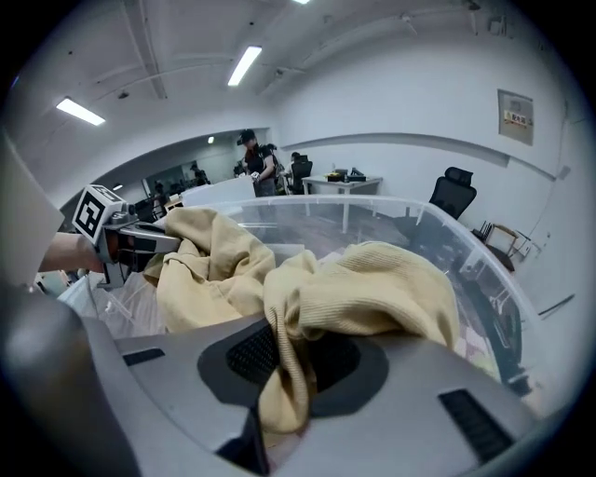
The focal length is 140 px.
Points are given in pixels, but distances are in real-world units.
pixel (x=329, y=157) distance from pixel (x=374, y=170): 1.08 m.
camera range to pixel (x=336, y=117): 2.05 m.
pixel (x=301, y=244)/pixel (x=374, y=170) farther from lens: Pixel (x=374, y=170).
distance between pixel (x=366, y=125) and pixel (x=301, y=244): 2.62 m.
pixel (x=366, y=125) compared to pixel (x=329, y=157), nearer: Pixel (x=366, y=125).
viewer distance to pixel (x=337, y=174): 1.96 m.
real distance pixel (x=331, y=142) to pixel (x=337, y=174): 1.17 m.
depth at pixel (x=331, y=142): 2.50 m.
